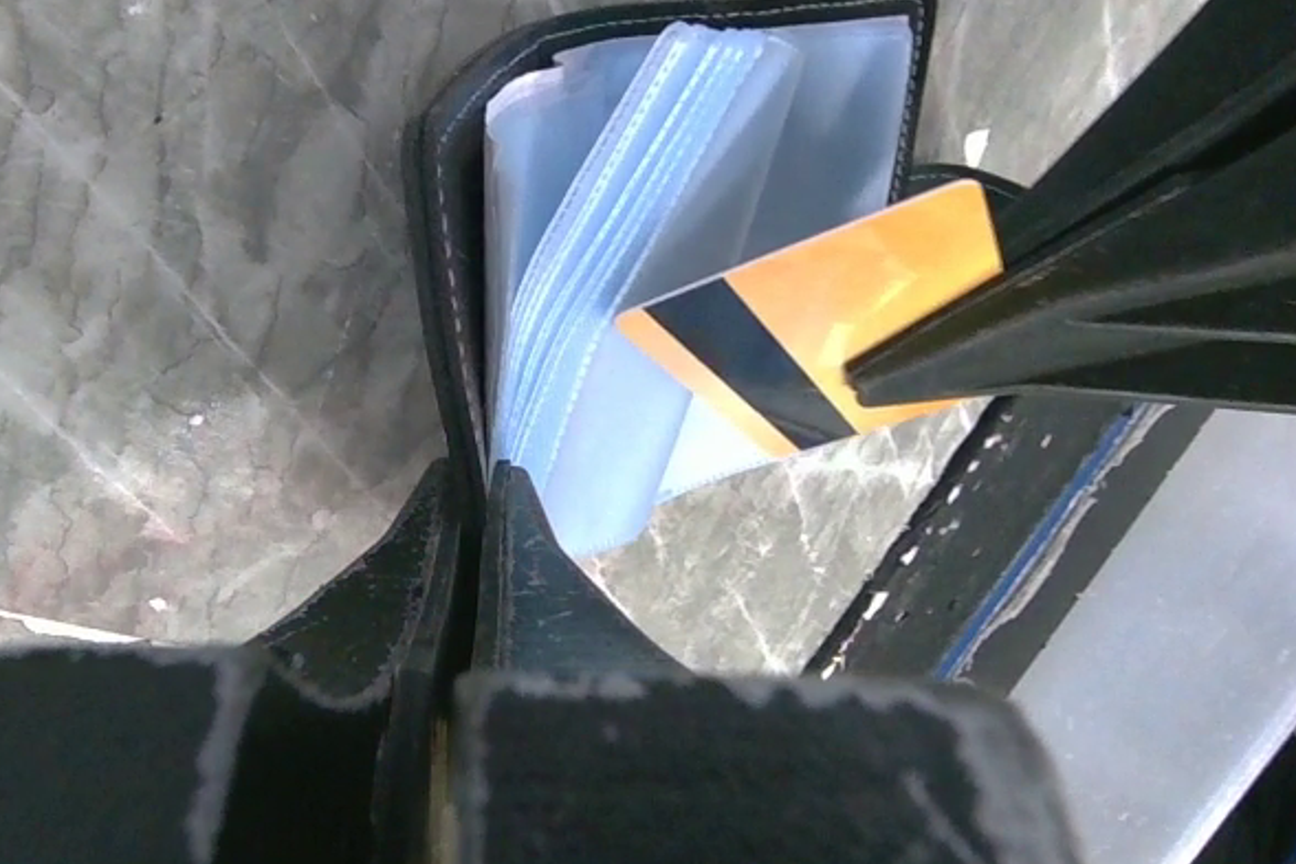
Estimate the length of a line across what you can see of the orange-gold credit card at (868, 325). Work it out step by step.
Physical size ≈ 5.0 cm
Endpoints: (695, 393), (995, 276)
Apparent size = √((995 − 695)² + (393 − 276)²) = 322 px
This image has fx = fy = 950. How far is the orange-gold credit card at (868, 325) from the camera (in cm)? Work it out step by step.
Distance from the camera = focal length × physical size / apparent size = 950 × 5.0 / 322 = 14.8 cm
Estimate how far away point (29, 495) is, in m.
0.148
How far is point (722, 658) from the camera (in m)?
0.262
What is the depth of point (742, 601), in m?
0.255
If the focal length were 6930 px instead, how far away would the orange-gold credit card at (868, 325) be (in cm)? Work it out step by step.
Distance from the camera = focal length × physical size / apparent size = 6930 × 5.0 / 322 = 107.6 cm
